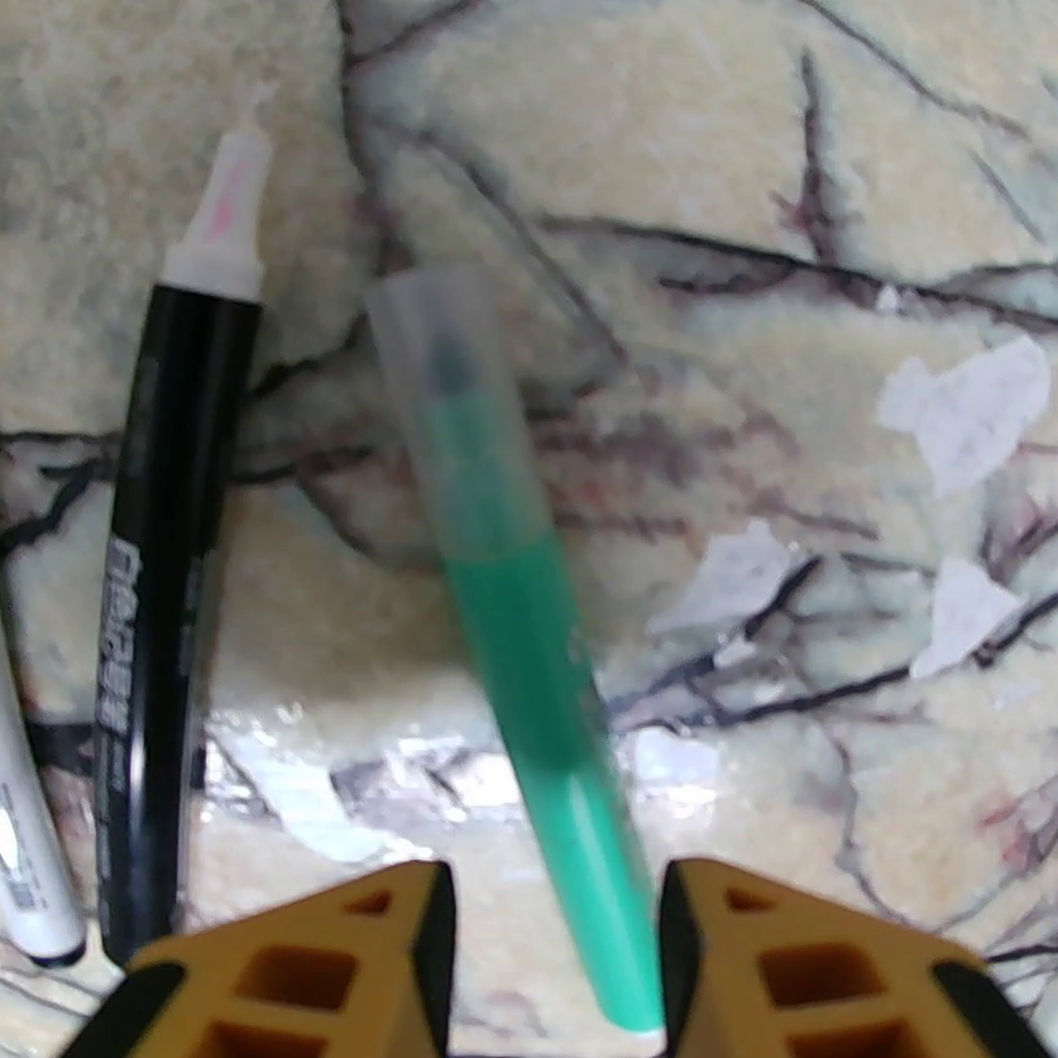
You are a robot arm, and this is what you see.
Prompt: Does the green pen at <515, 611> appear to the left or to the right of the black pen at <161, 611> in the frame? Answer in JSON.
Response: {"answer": "right"}

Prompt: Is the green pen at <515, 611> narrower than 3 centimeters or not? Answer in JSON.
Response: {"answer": true}

